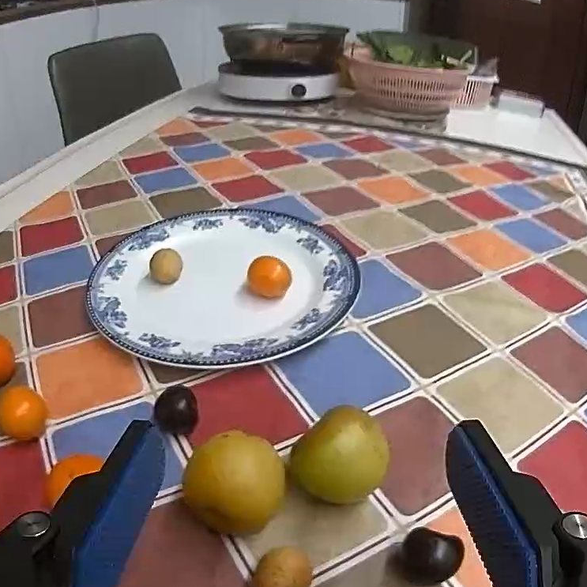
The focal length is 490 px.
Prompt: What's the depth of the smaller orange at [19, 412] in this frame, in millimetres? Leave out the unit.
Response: 240

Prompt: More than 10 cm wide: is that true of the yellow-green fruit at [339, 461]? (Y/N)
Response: N

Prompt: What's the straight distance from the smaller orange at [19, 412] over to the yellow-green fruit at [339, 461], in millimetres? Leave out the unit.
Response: 182

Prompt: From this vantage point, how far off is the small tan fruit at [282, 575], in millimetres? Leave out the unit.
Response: 183

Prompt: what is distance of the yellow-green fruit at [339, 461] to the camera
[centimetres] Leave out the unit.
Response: 21.4

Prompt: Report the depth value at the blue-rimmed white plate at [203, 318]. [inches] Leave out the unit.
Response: 13.8

